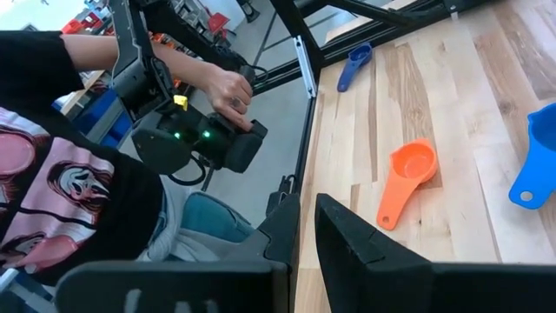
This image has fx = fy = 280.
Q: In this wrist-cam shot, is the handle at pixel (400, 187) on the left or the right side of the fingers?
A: I'd say right.
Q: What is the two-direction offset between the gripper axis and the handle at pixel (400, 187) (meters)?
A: Shift 0.156 metres right and 0.121 metres down.
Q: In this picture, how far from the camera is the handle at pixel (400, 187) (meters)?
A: Somewhere near 0.394 metres.
